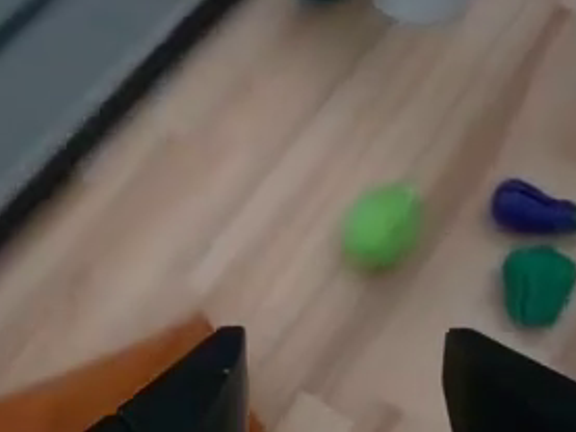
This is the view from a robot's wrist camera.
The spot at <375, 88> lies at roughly 0.59 m from the camera.
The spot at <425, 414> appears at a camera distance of 0.45 m.
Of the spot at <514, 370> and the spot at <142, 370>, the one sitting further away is the spot at <142, 370>.
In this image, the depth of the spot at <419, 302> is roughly 0.49 m.
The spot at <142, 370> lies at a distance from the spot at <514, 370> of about 0.39 m.
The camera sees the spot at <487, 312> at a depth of 0.49 m.
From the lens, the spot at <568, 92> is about 0.58 m away.
